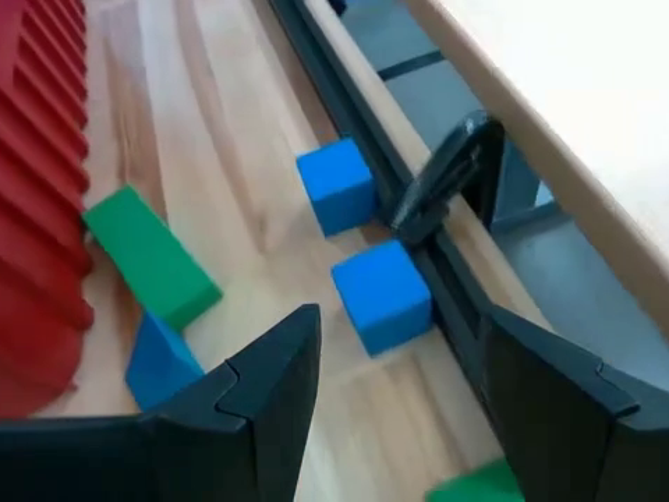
(1) If the column index for the green block at (172, 286) were accidentally copied from the small blue block at (383, 290), would it be too large or too small, with columns numbered left to right?
Solution: Too large
(2) A curtain drawn across the picture starting from the right side would cover which first, the green block at (172, 286) or the small blue block at (383, 290)?
Solution: The small blue block
